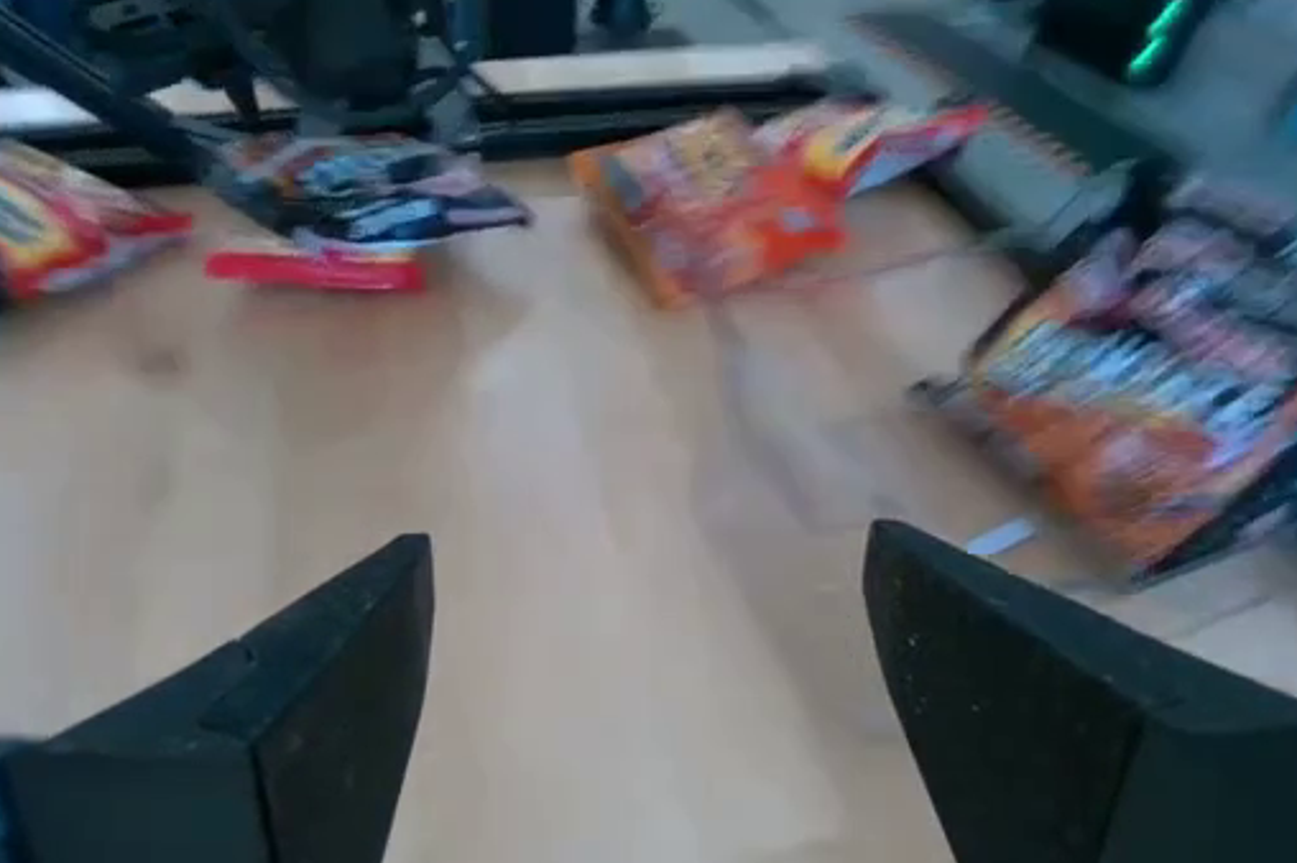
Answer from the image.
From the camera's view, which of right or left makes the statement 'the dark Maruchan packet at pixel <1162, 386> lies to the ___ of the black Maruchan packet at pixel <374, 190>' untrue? Left.
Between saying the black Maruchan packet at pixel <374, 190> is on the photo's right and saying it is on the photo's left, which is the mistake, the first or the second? The first.
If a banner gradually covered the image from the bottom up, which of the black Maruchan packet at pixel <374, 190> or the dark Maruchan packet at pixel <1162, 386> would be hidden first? The dark Maruchan packet.
